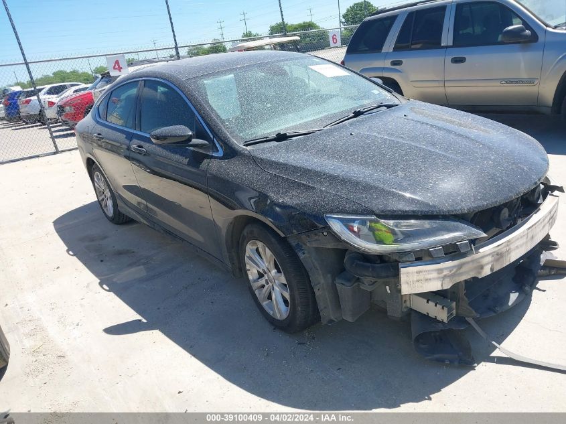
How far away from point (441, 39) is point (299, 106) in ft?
14.3

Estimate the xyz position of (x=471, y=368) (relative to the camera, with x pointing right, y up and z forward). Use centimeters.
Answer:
(108, -90, 270)

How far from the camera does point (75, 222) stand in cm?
620

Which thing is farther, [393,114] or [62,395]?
[393,114]

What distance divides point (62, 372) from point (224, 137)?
1.98 meters

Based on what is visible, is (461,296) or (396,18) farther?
(396,18)

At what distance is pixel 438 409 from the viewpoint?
2.46 meters

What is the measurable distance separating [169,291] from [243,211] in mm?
1416

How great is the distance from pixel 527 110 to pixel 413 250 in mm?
5181

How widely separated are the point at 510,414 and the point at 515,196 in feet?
3.82

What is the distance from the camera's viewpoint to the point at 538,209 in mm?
2969

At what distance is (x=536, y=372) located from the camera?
261cm

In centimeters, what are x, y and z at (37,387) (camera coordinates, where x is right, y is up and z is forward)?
(-164, -117, 315)

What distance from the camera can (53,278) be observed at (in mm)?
4695

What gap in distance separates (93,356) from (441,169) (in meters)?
2.70

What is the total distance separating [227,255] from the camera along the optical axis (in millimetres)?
3500

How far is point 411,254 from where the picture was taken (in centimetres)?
243

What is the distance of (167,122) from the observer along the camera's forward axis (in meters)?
3.94

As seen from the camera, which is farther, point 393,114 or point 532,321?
point 393,114

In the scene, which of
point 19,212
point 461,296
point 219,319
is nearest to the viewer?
point 461,296

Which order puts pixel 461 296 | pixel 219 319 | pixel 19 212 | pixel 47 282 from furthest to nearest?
pixel 19 212, pixel 47 282, pixel 219 319, pixel 461 296

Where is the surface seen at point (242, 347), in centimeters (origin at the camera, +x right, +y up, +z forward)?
(-28, -92, 320)

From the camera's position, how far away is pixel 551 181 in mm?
3238
